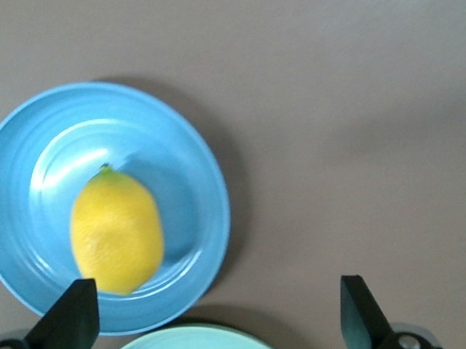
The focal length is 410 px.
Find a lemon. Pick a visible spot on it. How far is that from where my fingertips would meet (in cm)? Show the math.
Where the fingertips would meet: at (220, 282), depth ≈ 16.4 cm
Lemon: at (115, 227), depth ≈ 26.6 cm
Forward = object depth − fingertip depth = 26.6 − 16.4 = 10.2 cm
Right of the fingertips ≈ -7.5 cm
Down from the fingertips ≈ 0.2 cm
Distance = √(forward² + right² + down²) = √(10.2² + (-7.5)² + 0.2²) = 12.7 cm
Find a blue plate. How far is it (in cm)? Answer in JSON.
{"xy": [54, 142], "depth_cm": 31.0}
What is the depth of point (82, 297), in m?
0.135
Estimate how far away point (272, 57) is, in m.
0.300
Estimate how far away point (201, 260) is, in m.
0.307
